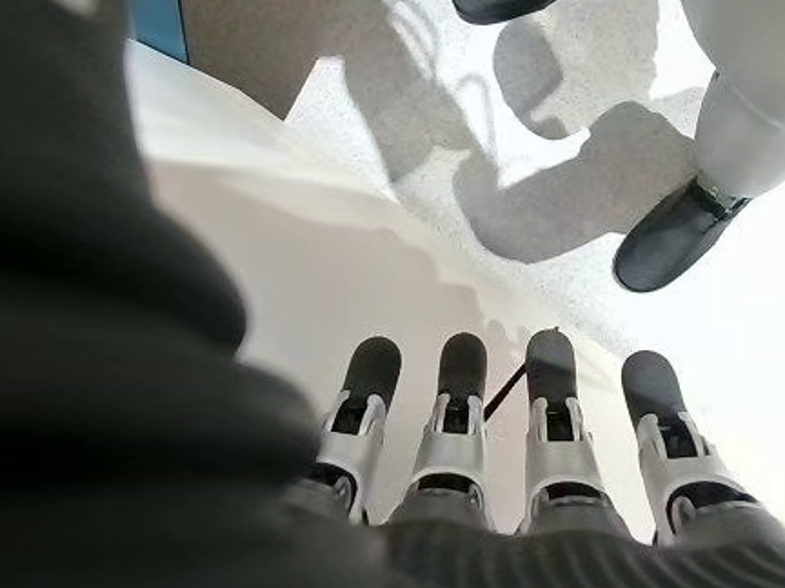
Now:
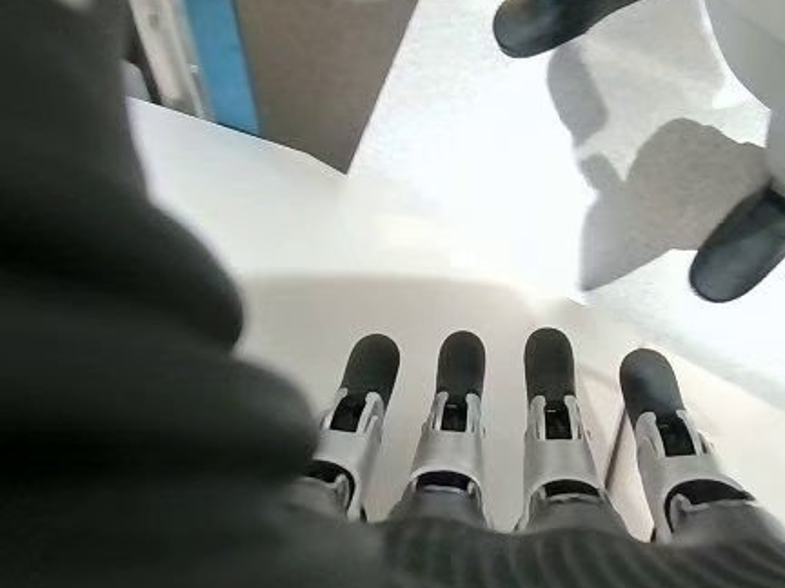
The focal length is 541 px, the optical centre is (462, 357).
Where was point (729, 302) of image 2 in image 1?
[648, 293]
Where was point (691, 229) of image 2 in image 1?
[619, 218]
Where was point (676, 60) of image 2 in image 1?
[625, 51]
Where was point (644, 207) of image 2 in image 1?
[580, 193]
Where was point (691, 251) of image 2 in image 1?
[617, 239]
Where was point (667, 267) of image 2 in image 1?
[594, 254]
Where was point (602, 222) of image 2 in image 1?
[538, 203]
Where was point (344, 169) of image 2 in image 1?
[282, 115]
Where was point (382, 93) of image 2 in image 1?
[330, 39]
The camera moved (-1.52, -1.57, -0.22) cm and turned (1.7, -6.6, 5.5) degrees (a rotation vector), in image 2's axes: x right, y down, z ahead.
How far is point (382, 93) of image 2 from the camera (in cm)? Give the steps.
Match in image 1: (330, 39)
Lens distortion: small
With the camera's turn undone = (330, 39) rotated by (-1.7, 6.6, -5.5) degrees = (368, 78)
Disparity in y = 78 - 93 = -15 px
Pixels from centre = 78 - 357 = -279 px
Depth = (focal length * move down - pixels from centre * move ahead) / disparity = (541 * (-1.57) - (-279) * (-0.22)) / (-15) = (-849.37 - 61.38) / (-15) = -910.75 / (-15) = 60.7 cm
